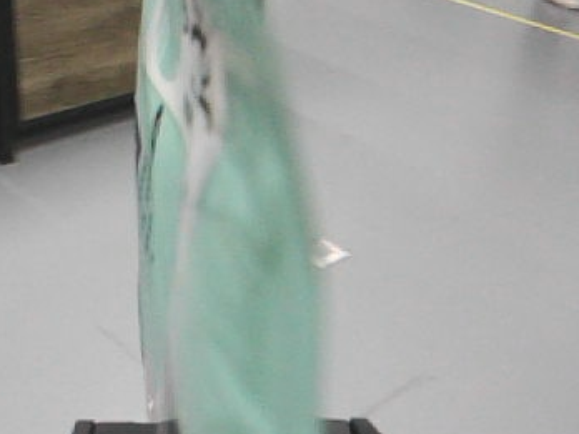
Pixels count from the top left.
Q: The spot at pixel x=504, y=403 is how far from the camera? A rough figure will do.
A: approximately 6 ft
Q: Find the depth of the spot at pixel x=493, y=409. A rough figure will do.
A: approximately 6 ft
Q: Estimate, in the real 3D scene, the distance from the spot at pixel x=451, y=115 to the spot at pixel x=192, y=72. A rough figure will do.
A: approximately 10 ft
Q: How distant is the spot at pixel x=504, y=403 from the spot at pixel x=160, y=428? A rough figure will do.
A: approximately 6 ft
Q: Give me the direct distance from the spot at pixel x=89, y=306 to the spot at pixel x=493, y=409. A rough figure will do.
A: approximately 3 ft
Q: How far back from the lens is the spot at pixel x=451, y=115? A rough figure will do.
A: approximately 10 ft
Q: Tell me the distance from the viewpoint to the spot at pixel x=89, y=306. A rough figure will do.
A: approximately 6 ft
